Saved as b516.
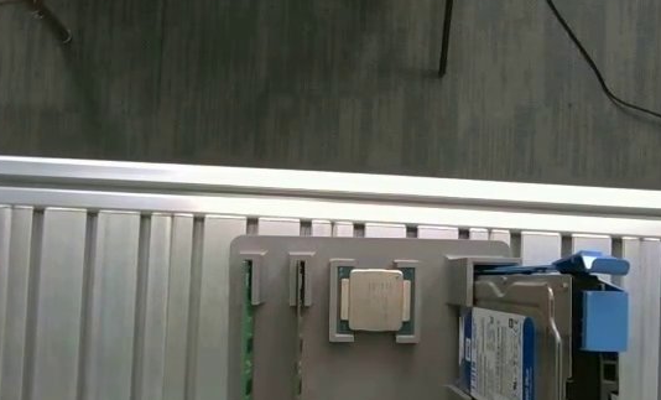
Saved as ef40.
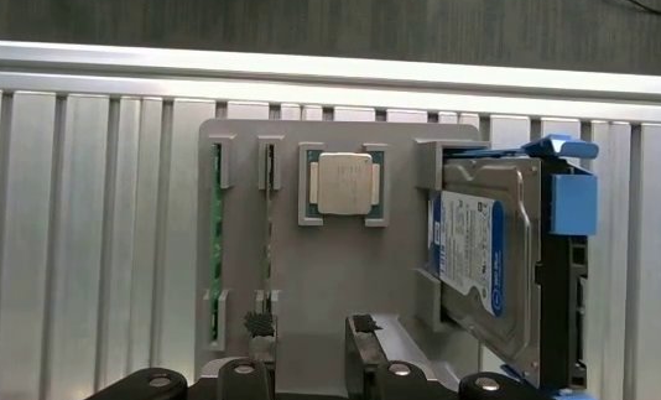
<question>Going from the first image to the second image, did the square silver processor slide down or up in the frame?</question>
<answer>up</answer>
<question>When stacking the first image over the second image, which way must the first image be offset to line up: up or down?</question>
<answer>up</answer>
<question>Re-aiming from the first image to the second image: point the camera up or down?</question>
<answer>down</answer>
